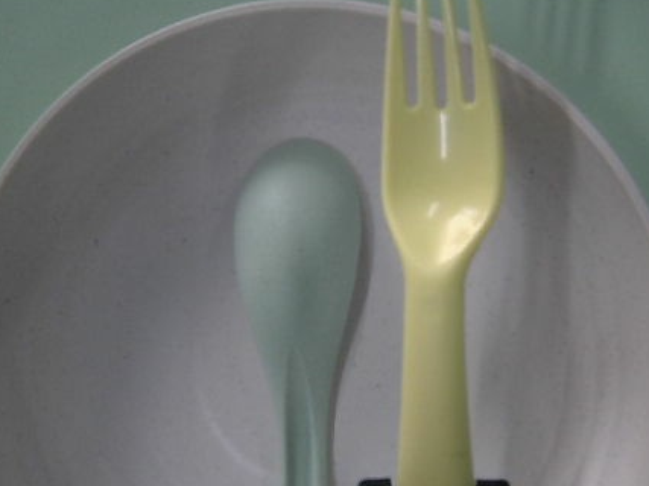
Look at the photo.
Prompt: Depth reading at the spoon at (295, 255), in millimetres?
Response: 195 mm

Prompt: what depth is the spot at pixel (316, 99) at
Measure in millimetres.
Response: 201 mm

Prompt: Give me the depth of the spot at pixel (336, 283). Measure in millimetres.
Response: 198 mm

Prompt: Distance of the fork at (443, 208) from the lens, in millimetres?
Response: 168 mm

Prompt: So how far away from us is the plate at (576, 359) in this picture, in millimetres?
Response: 192 mm

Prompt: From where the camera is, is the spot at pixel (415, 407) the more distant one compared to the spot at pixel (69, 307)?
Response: Nope

